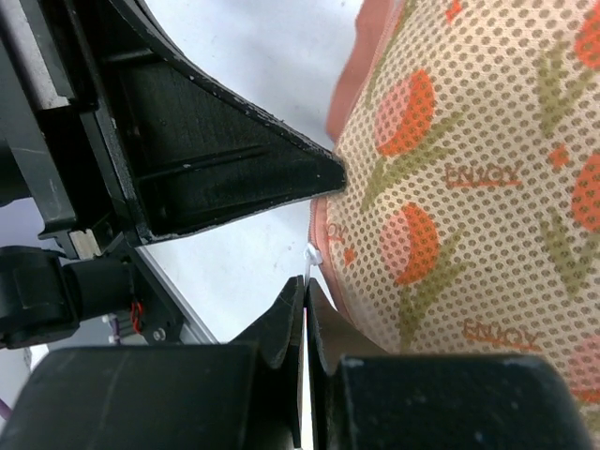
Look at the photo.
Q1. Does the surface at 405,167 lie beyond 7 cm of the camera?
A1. Yes

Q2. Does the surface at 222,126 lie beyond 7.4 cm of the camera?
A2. Yes

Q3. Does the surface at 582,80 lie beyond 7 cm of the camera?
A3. Yes

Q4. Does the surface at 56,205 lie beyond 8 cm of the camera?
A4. Yes

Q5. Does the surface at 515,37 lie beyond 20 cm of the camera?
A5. No

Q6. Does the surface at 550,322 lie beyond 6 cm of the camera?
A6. Yes

